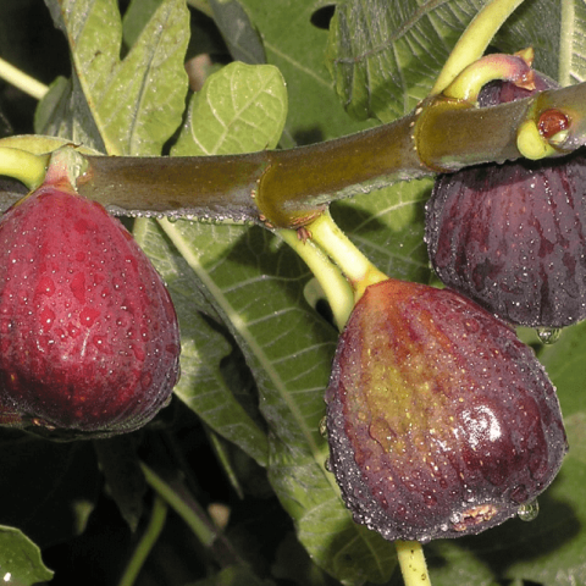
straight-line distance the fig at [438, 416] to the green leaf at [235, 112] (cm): 11
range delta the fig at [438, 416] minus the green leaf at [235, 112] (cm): -9
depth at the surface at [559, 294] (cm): 25
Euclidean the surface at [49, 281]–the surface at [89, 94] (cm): 10
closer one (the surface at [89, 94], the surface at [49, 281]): surface at [49, 281]
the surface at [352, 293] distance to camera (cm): 27
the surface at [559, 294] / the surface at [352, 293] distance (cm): 4
